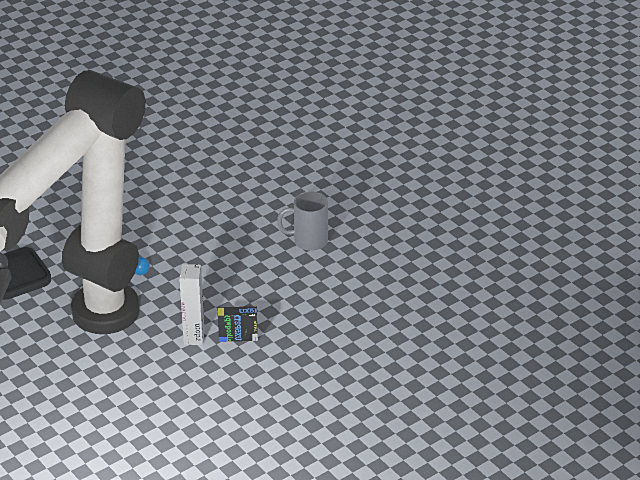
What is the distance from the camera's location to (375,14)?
474.0 cm

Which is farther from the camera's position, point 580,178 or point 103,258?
point 580,178

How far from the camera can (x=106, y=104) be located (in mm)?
3467

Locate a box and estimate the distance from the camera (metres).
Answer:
(192,304), 3.651 metres

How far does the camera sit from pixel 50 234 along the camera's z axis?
401.1cm

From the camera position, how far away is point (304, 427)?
353.0cm

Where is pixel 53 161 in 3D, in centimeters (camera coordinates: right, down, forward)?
(-51.9, -15.3, 350.3)

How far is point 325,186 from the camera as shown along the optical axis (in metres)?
4.148

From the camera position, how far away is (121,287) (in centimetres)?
370.2

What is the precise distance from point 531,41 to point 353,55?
0.464 m

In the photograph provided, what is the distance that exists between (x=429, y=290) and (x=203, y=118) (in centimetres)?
83.0

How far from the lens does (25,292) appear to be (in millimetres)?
3849

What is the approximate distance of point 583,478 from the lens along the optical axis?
3.420 meters

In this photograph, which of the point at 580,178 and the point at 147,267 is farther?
the point at 580,178

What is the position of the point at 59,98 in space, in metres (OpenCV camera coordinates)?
(-0.642, -0.349, 4.435)

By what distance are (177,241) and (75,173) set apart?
1.179 feet

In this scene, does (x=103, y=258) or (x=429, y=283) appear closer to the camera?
(x=103, y=258)

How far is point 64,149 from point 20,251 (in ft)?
1.683
